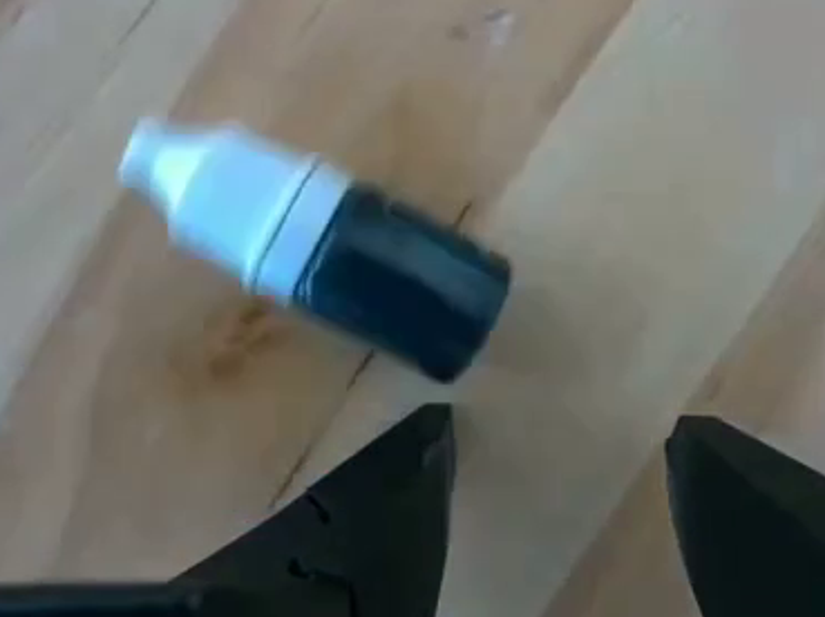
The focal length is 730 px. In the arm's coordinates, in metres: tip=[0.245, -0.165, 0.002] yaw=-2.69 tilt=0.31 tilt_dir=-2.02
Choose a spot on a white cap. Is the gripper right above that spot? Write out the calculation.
White cap: pixel (244, 193)
Spot straight below the gripper: (562, 436)
Gap right in the image ≈ -0.043 m
Gap up in the image ≈ 0.037 m
Image right, in the arm's axes = (cos(yaw), sin(yaw)) = (cos(-2.69), sin(-2.69)) = (-0.900, -0.436)
Image up, in the arm's axes = (-sin(yaw), cos(yaw)) = (0.436, -0.900)
Move = gap right × image right + gap up × image up = -0.043 × (-0.900, -0.436) + 0.037 × (0.436, -0.900) = (0.055, -0.015) m
Goal = tip + move = (0.245, -0.165) + (0.055, -0.015) = (0.300, -0.180) m
Distance to move = √(0.055² + (-0.015)²) = 0.057 m
Lined up (within 0.02 m)? 0.057 ≥ 0.02, so no
